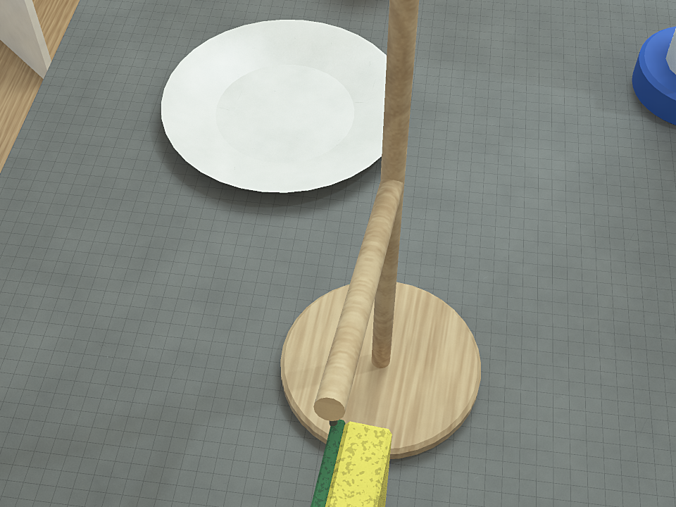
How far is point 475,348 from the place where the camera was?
0.725 meters

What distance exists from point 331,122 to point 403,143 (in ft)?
1.205

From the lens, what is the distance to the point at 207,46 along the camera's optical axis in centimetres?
92.4

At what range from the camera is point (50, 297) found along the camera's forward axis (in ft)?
2.528

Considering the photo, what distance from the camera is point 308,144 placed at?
0.866 meters

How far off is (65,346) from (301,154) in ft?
0.875

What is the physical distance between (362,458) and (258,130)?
50.6 centimetres

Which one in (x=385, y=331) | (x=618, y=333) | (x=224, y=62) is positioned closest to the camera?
(x=385, y=331)

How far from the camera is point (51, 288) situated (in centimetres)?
77.6

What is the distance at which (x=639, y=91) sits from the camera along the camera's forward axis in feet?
2.942

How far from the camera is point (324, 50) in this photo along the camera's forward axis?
3.057ft

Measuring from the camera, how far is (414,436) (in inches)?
26.80

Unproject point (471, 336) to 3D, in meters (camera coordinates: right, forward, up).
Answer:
(0.102, 0.732, -0.063)

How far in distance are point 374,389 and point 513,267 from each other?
0.555ft

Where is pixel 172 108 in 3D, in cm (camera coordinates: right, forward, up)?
(-15.2, 87.5, 13.2)

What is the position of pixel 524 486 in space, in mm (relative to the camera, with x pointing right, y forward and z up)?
(131, 672, -164)

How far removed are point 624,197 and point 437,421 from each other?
28.5 centimetres

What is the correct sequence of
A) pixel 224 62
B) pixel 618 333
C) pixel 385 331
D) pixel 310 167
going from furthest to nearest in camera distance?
pixel 224 62, pixel 310 167, pixel 618 333, pixel 385 331

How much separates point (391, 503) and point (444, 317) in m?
0.153

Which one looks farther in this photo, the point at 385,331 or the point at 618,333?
the point at 618,333

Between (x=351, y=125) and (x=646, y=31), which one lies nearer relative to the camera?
(x=351, y=125)

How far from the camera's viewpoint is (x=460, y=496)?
0.668 metres
